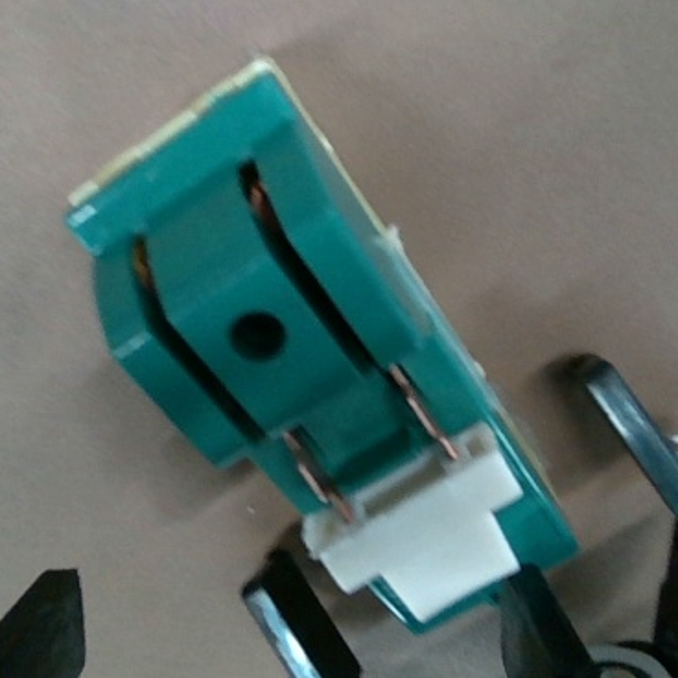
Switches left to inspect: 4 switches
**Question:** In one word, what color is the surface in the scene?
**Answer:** Beige

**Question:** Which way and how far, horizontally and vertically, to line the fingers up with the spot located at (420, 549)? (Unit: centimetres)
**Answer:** 2.5 centimeters right, then 2.2 centimeters up

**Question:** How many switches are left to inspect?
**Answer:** 4 switches

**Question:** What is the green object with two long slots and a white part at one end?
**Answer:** An electrical knife switch

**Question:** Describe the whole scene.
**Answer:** A green switch with two dark slots, copper-colored metal strips and a white part lies at an angle on a plain beige surface. Black gripper parts reach in from the bottom and right edges. The picture is slightly blurry.

